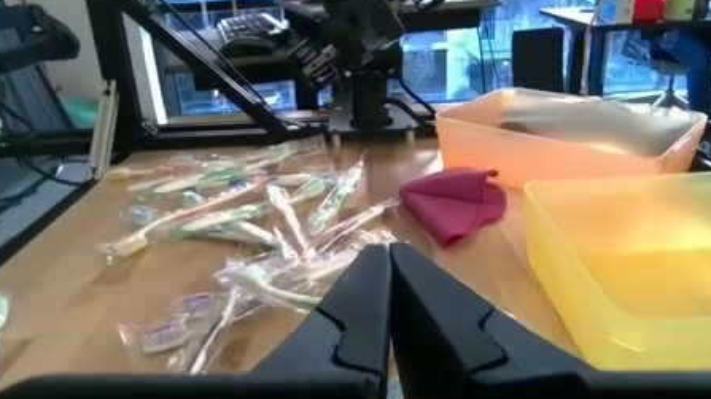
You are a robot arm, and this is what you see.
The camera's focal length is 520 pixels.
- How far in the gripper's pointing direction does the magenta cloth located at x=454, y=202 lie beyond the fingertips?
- 0.384 metres
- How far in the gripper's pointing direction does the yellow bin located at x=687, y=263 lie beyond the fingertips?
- 0.269 metres
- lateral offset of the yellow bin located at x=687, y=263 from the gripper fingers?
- 0.268 metres to the right
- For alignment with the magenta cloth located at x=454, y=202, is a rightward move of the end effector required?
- yes
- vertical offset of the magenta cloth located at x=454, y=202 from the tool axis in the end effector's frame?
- 0.157 metres down
